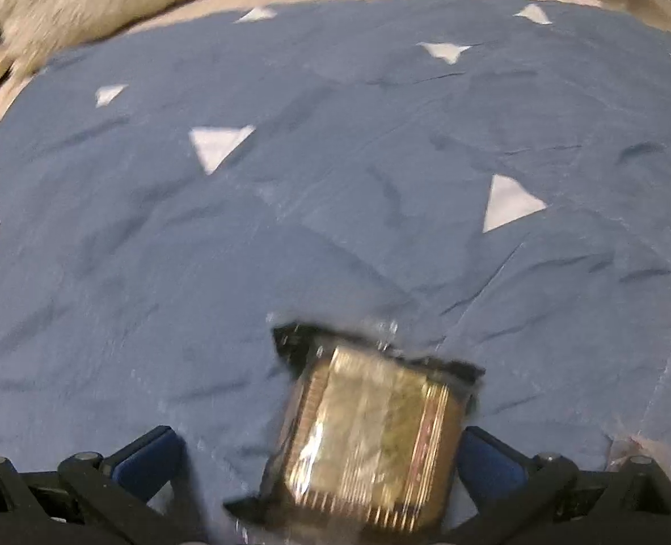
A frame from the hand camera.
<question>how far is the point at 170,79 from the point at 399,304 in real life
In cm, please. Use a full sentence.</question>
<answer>The Euclidean distance from the point at 399,304 to the point at 170,79 measures 24.8 cm.</answer>
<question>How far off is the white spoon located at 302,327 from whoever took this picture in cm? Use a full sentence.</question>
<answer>There isn't a white spoon in this view.</answer>
